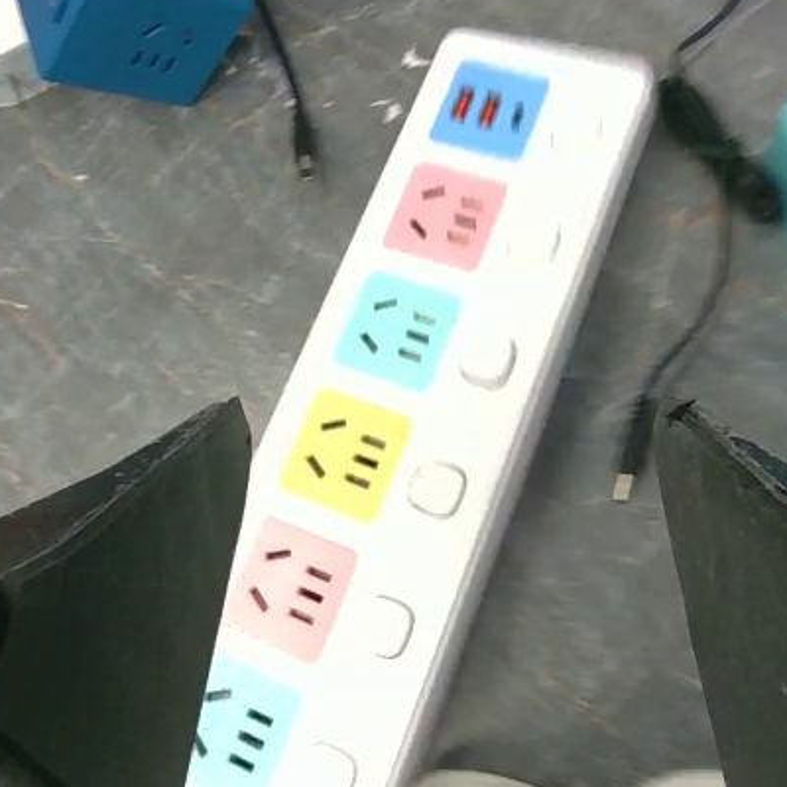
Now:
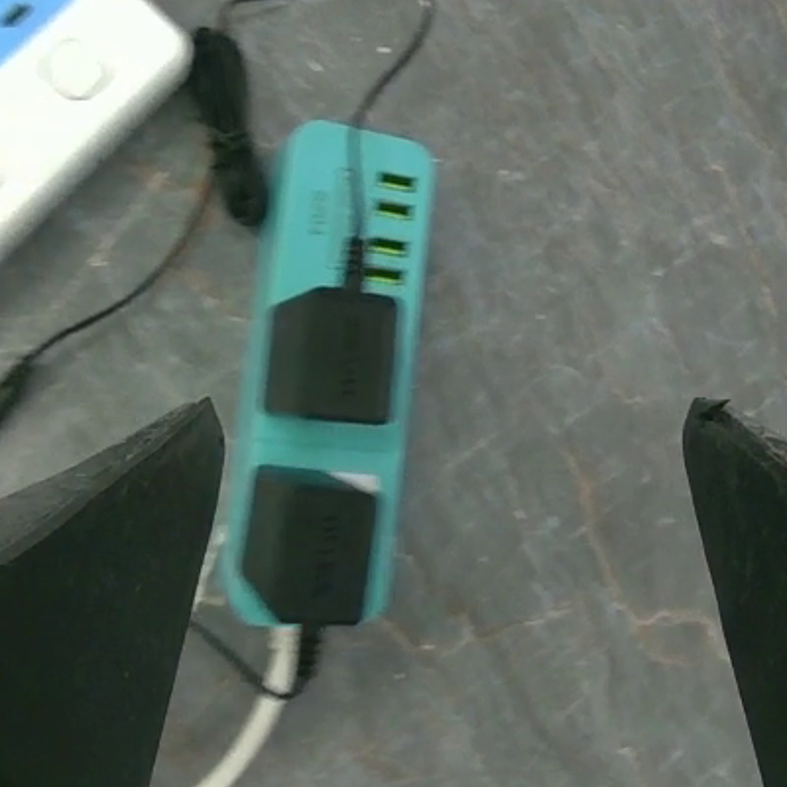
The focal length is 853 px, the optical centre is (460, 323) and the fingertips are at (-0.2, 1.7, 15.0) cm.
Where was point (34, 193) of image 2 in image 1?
[588, 235]
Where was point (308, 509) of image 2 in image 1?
out of view
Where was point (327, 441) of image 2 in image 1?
out of view
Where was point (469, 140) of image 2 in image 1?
out of view
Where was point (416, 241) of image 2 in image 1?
out of view
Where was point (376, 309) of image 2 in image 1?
out of view
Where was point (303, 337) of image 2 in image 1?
out of view
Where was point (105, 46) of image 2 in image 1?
[588, 106]
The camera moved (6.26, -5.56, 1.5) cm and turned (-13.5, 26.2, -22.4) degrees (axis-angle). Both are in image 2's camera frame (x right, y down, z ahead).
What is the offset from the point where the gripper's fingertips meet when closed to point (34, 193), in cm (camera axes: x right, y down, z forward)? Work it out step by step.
Same point in image 1: (588, 235)
Lens distortion: small
Corrected for the turn = (588, 235) rotated by (13.5, -26.2, 22.4) degrees = (263, 0)
Parallax in x = 263 − 34 = 229 px
Pixels from centre = 263 − 460 = -197 px
Depth = (focal length × move right − pixels from centre × move ahead) ÷ parallax = (853 × 6.26 − (-197) × 1.5) ÷ 229 = (5339.78 − (-295.5)) ÷ 229 = 5635.28 ÷ 229 = 24.6 cm
Right of the camera = (x − centre x) × depth ÷ focal length = (34 − 460) × 24.6 ÷ 853 = -12.3 cm
Down from the camera = (y − centre y) × depth ÷ focal length = (193 − 323) × 24.6 ÷ 853 = -3.7 cm
From the fingertips = (right, down, depth) − fingertips = (-12.3, -3.7, 24.6) − (-0.2, 1.7, 15.0) = (-12.1, -5.4, 9.6) cm
Would the fingertips close on that exact spot? no
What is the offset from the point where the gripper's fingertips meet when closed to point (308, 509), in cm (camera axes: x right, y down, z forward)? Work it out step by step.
Same point in image 1: out of view, so can't triangulate
Depth by eye ≈ 21.4 cm
Right of the camera = (x − centre x) × depth ÷ focal length = (308 − 460) × 21.4 ÷ 853 = -3.8 cm
Down from the camera = (y − centre y) × depth ÷ focal length = (509 − 323) × 21.4 ÷ 853 = 4.7 cm
From the fingertips = (right, down, depth) − fingertips = (-3.8, 4.7, 21.4) − (-0.2, 1.7, 15.0) = (-3.6, 3.0, 6.4) cm
Would the fingertips close on that exact spot? no
